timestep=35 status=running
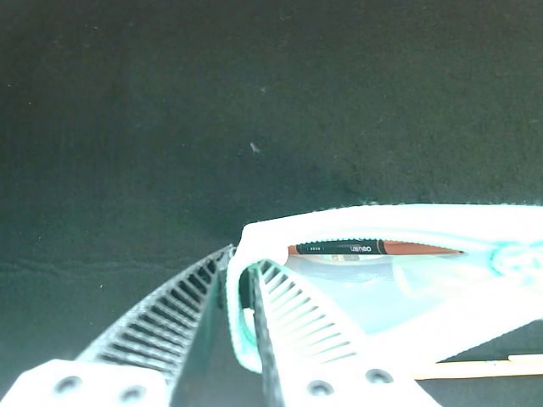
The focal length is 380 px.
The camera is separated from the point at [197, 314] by 10.9 centimeters.
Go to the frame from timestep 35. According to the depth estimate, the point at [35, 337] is 26.8 centimeters from the camera.
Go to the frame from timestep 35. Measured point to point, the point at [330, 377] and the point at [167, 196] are 20.6 centimeters apart.
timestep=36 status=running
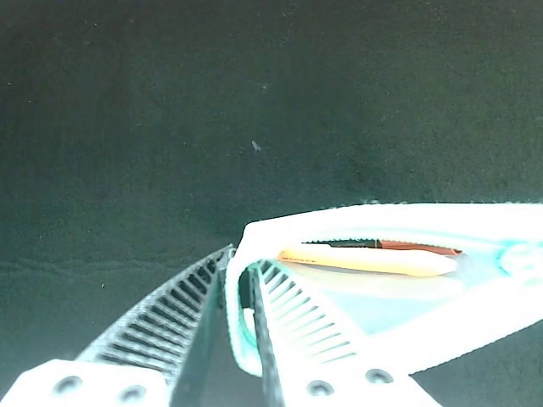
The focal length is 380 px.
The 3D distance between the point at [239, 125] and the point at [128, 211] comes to 8.6 centimeters.
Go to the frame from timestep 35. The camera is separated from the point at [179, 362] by 9.3 centimeters.
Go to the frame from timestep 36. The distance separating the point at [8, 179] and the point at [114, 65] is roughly 9.6 centimeters.
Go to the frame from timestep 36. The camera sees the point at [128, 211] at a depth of 23.6 centimeters.
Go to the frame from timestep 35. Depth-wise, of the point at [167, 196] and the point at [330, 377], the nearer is the point at [330, 377].
